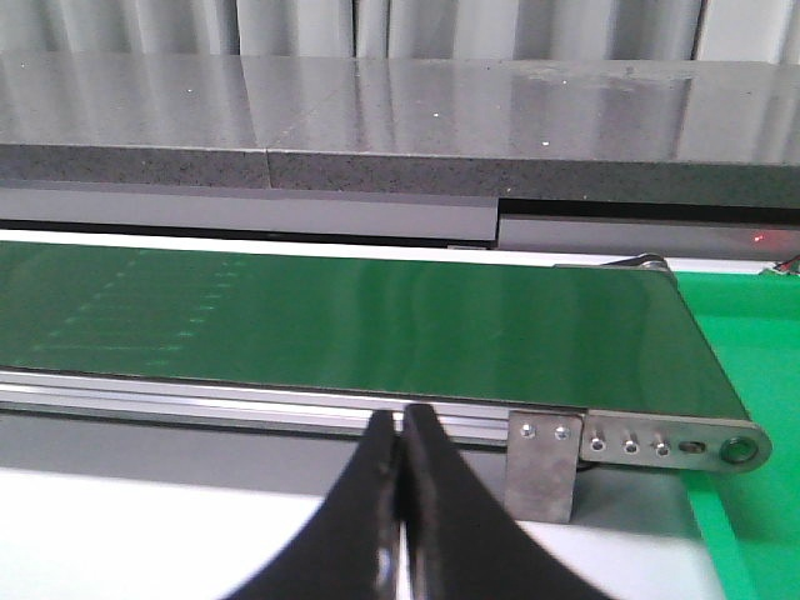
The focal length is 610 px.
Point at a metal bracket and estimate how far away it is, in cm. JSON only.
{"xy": [543, 438], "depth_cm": 29.5}
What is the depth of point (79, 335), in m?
0.352
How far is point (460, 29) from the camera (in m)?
1.155
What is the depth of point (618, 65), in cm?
101.8
